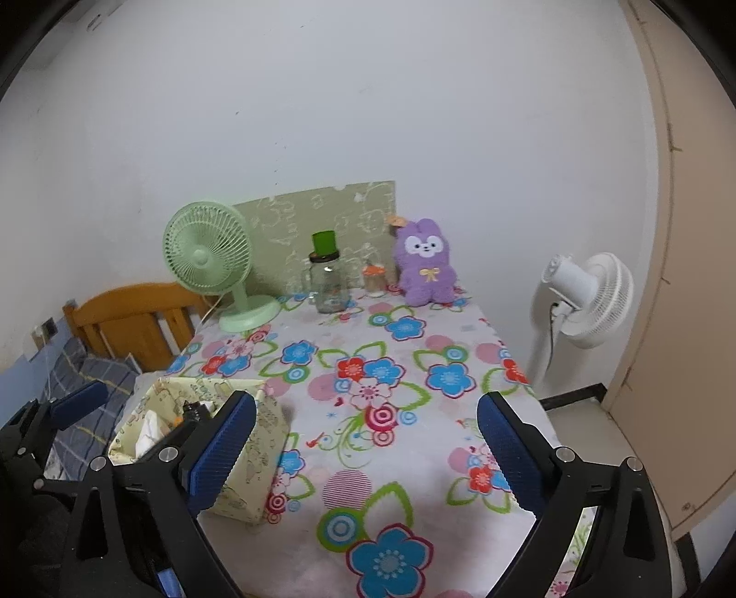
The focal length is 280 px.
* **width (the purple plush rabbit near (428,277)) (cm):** 11.9
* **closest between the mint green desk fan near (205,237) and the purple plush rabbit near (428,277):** mint green desk fan
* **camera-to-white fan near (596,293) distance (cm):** 56.0
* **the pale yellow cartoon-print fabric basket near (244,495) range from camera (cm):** 21.8
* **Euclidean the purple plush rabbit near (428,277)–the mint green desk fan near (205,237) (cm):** 48.0
